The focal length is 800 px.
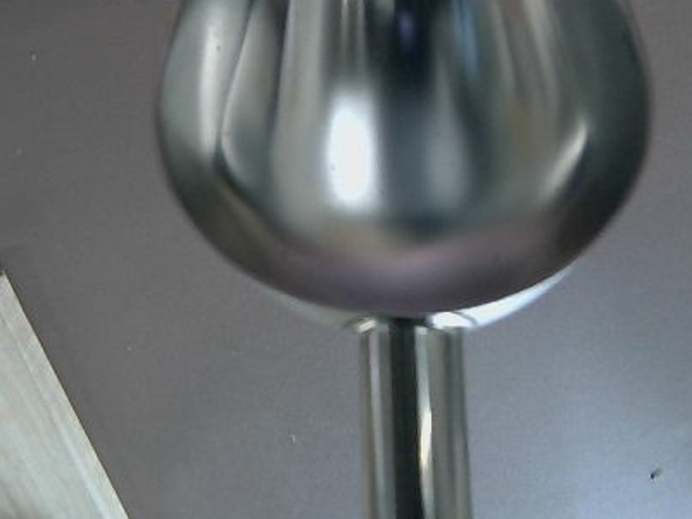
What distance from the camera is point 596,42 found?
0.145 metres

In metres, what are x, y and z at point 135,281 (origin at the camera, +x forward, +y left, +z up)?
(0.336, 0.088, -0.009)

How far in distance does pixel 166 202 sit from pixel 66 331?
0.078 metres

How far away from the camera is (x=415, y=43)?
132 mm

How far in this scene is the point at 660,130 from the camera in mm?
319

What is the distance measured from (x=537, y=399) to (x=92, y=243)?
220 mm

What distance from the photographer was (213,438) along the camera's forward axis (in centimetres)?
38.8

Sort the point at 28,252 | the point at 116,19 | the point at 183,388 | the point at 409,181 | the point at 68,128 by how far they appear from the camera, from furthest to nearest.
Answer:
1. the point at 183,388
2. the point at 28,252
3. the point at 68,128
4. the point at 116,19
5. the point at 409,181

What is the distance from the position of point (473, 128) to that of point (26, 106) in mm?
214

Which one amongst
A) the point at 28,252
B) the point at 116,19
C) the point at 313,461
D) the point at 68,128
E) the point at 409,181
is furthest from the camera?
the point at 313,461

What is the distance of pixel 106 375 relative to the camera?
361mm

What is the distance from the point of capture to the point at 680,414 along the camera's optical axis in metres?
0.407

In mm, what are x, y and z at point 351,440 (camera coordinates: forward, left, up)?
(397, -3, -88)

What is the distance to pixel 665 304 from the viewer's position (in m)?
0.368

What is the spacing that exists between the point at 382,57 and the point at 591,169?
0.042 meters

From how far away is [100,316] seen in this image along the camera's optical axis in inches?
13.53

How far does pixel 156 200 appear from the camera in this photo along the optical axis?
1.038 feet

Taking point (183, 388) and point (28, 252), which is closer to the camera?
point (28, 252)

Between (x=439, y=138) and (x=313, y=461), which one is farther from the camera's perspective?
(x=313, y=461)

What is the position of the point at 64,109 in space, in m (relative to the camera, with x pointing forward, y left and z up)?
(0.293, 0.104, 0.056)

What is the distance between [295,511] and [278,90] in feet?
1.071

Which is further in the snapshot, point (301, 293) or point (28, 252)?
point (28, 252)

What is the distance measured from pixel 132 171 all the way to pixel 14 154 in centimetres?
4.4
